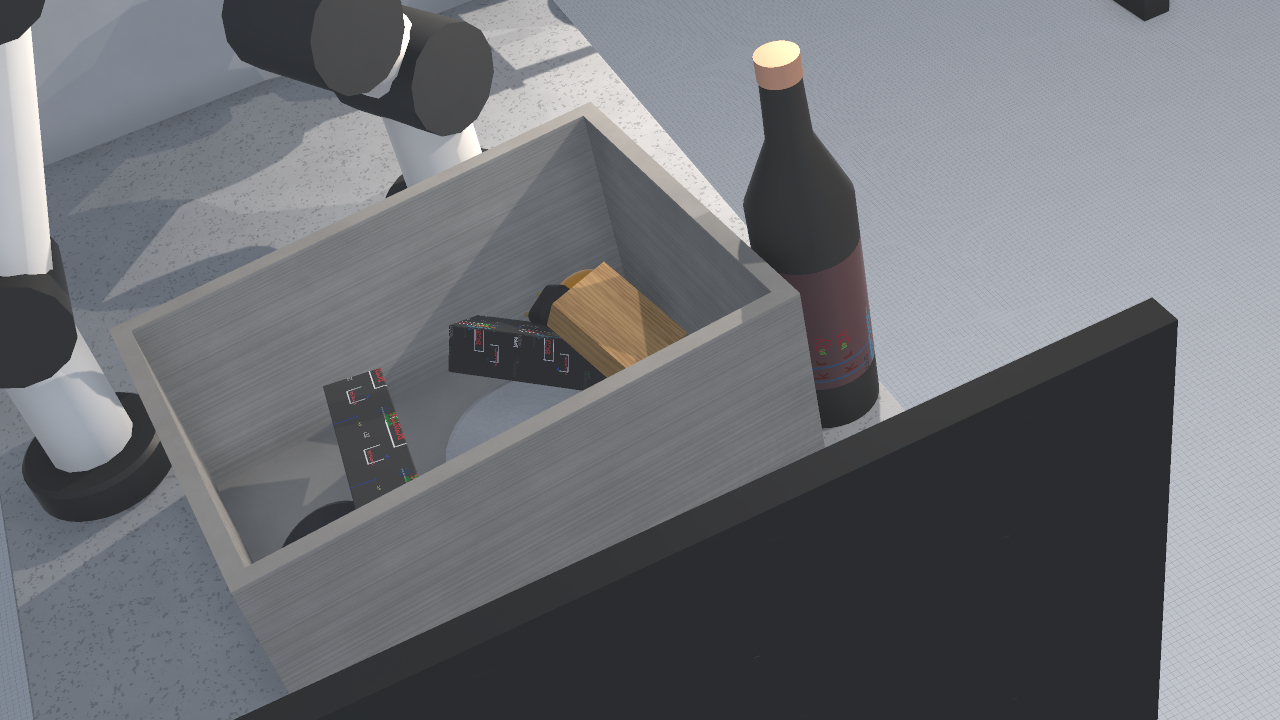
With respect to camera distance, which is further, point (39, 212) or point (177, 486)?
point (177, 486)

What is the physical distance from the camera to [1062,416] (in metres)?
0.77

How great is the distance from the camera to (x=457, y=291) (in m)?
1.26

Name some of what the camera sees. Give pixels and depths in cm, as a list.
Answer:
- bottle (812,237): 105.0 cm
- block (611,322): 110.5 cm

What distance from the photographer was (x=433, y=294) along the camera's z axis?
1249mm

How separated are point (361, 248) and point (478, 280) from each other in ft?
0.36

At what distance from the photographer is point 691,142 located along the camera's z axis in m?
3.00

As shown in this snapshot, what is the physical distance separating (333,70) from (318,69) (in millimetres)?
15

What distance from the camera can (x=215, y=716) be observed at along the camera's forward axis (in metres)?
1.08

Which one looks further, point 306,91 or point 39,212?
point 306,91

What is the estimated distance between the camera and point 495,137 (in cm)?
153.7

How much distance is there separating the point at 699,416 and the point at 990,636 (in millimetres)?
263

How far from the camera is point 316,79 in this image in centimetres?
121.0

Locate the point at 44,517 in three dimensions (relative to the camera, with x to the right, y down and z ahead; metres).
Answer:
(-0.475, 0.126, 1.264)

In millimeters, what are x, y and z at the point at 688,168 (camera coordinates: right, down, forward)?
(44, -174, 1440)

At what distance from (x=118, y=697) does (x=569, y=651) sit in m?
0.52

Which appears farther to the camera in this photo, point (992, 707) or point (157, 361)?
point (157, 361)

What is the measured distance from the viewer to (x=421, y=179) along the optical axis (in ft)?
4.53
